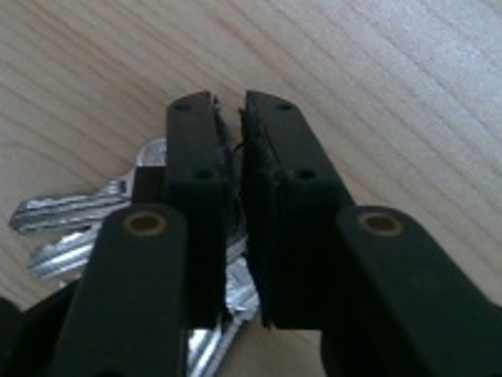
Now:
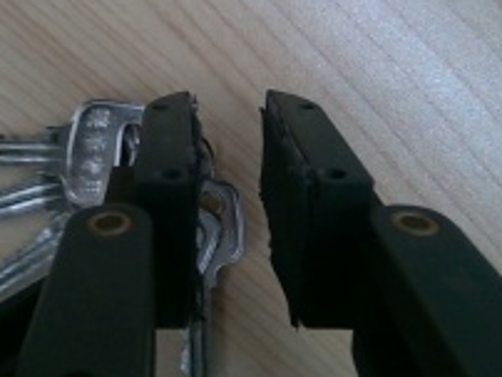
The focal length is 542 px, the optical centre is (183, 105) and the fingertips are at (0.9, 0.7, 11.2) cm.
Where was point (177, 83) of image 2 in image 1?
[234, 82]
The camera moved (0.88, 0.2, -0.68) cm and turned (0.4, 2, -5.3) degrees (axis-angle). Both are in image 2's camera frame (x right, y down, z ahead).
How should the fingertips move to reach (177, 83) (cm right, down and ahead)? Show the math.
Same point in image 1: (234, 82)
Lens distortion: small
With the camera's turn undone = (234, 82) rotated by (-0.4, -2, 5.3) degrees = (217, 90)
Parallax in x = 217 - 177 = 40 px
Pixels from centre = 217 - 183 = 34 px
Depth = (focal length × move right - pixels from centre × move ahead) / parallax = (542 × 0.88 - 34 × (-0.68)) / 40 = (476.96 - (-23.12)) / 40 = 500.08 / 40 = 12.5 cm
Right of the camera = (x - centre x) × depth / focal length = (177 - 183) × 12.5 / 542 = -0.1 cm
Down from the camera = (y - centre y) × depth / focal length = (83 - 105) × 12.5 / 542 = -0.5 cm
From the fingertips = (right, down, depth) - fingertips = (-0.1, -0.5, 12.5) - (0.9, 0.7, 11.2) = (-1.0, -1.2, 1.3) cm
Between the fingers? no
